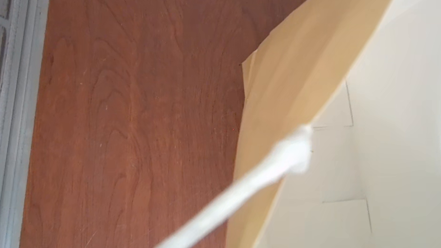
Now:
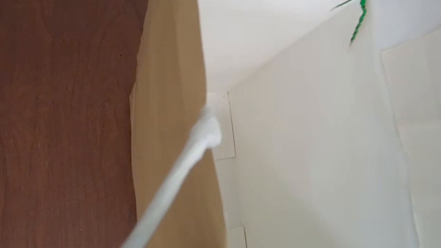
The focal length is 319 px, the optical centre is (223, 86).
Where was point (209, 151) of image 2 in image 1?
moved
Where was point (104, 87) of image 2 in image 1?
[226, 96]
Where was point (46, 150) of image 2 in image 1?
[180, 152]
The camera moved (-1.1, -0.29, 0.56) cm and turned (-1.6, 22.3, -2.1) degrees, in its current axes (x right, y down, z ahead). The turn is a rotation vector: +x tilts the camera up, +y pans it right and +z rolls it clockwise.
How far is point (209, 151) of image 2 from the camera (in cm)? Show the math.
Match in image 1: it moved, so can't triangulate
Estimated depth ≈ 9.4 cm
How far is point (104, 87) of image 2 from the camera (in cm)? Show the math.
Match in image 1: (226, 96)
Lens distortion: small
Without the rotation = (226, 96) rotated by (1.6, -22.3, 2.1) degrees = (95, 85)
Parallax in x = 95 − 104 = -9 px, too small to triangulate
Estimated depth ≈ 33.5 cm
